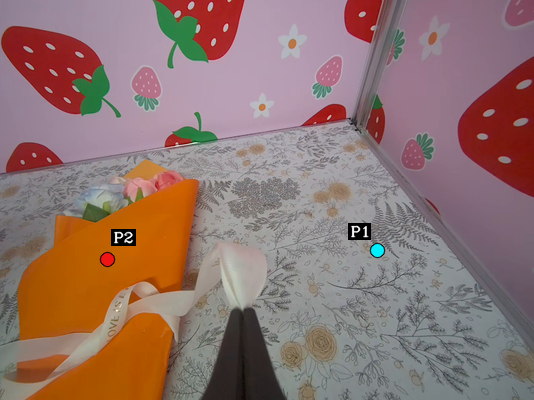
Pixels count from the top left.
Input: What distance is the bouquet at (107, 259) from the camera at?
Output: approximately 33.2 centimetres
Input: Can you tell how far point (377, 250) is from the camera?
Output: approximately 39.2 centimetres
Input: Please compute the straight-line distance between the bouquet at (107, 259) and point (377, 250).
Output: approximately 43.4 centimetres
